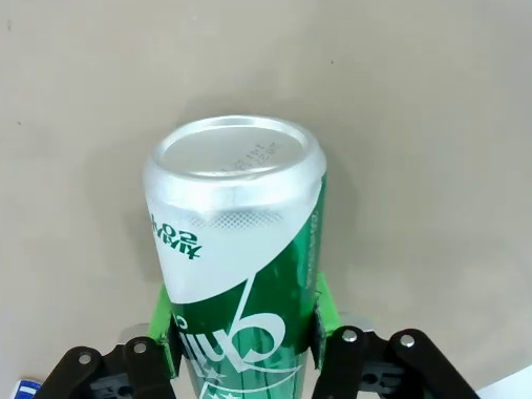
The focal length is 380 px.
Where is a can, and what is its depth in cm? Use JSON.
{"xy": [234, 183], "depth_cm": 8.8}
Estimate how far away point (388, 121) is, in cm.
13.2
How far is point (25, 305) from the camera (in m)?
0.186
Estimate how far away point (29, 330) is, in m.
0.198
